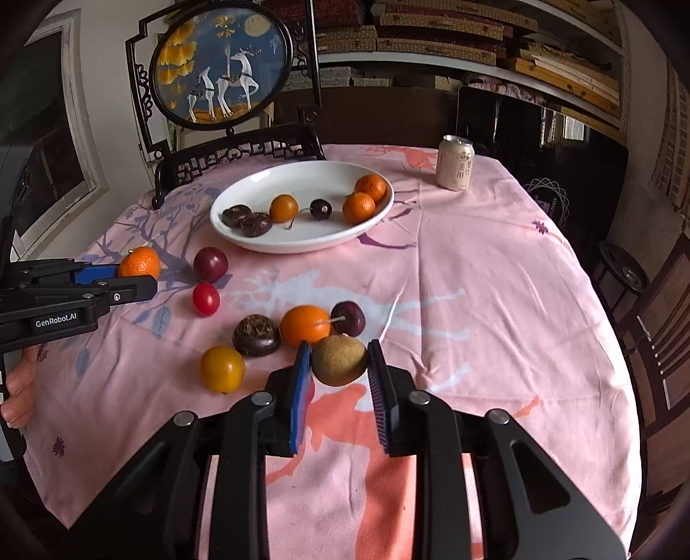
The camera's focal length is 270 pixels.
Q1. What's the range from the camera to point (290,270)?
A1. 28.2 cm

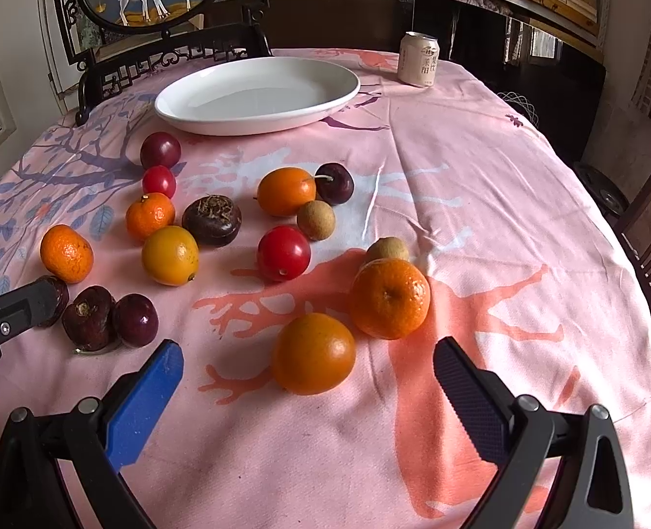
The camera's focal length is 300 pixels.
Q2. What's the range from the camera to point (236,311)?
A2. 16.4 cm

